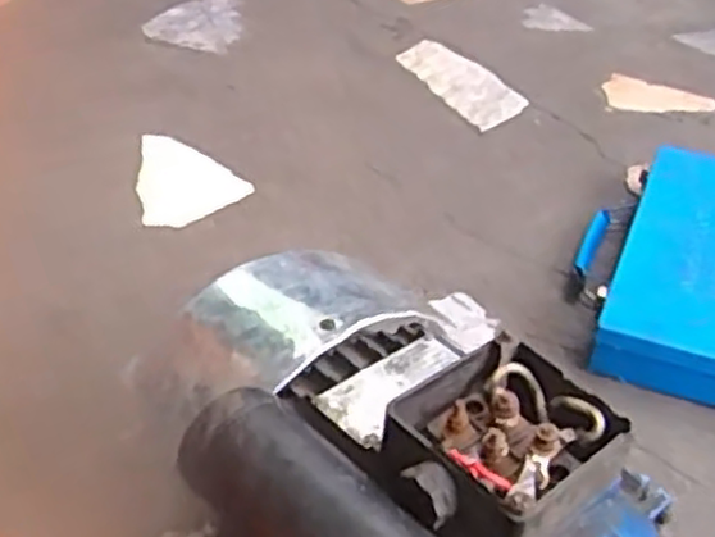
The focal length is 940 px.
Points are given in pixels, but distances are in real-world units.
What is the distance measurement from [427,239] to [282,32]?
18.22 inches

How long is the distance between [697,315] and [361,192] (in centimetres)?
36.6

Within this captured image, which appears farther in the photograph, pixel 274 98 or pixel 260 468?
pixel 274 98

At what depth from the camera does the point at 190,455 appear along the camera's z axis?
1.360ft

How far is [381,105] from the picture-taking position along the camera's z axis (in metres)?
1.093

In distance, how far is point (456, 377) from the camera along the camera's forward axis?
1.408 feet

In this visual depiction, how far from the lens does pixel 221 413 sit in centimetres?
41.0

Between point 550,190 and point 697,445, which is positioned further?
point 550,190

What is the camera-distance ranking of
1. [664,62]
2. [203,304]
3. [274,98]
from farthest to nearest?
[664,62]
[274,98]
[203,304]

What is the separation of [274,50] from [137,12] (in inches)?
7.11

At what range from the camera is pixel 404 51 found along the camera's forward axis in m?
1.162

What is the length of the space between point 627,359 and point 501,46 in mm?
635

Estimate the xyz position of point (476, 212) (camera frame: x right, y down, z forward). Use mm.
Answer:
(115, -54, 904)

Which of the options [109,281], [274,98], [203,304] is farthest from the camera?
[274,98]

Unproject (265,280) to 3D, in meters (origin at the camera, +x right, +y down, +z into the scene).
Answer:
(-0.051, 0.007, 0.540)

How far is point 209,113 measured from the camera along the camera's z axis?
41.28 inches

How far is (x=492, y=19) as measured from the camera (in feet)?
4.196

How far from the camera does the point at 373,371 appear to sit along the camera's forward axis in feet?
1.542

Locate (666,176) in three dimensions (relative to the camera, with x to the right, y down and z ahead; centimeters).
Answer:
(28.5, -8.5, 85.1)

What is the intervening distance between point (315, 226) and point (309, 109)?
0.773ft

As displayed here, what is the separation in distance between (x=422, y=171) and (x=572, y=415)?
0.580 metres

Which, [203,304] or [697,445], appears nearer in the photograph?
[203,304]

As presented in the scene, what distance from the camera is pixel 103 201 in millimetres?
884
